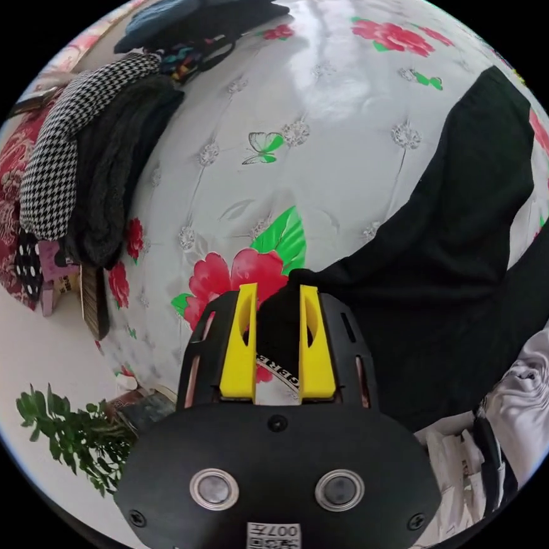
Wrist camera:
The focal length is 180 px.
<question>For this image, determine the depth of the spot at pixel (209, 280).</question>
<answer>Approx. 25.8 cm.</answer>
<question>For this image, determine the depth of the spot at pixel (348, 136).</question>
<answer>Approx. 15.9 cm.</answer>
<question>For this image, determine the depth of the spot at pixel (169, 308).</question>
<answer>Approx. 31.0 cm.</answer>
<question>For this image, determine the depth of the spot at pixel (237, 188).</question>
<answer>Approx. 21.6 cm.</answer>
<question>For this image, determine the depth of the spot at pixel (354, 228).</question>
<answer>Approx. 17.9 cm.</answer>
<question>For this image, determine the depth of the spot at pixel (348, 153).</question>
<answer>Approx. 16.4 cm.</answer>
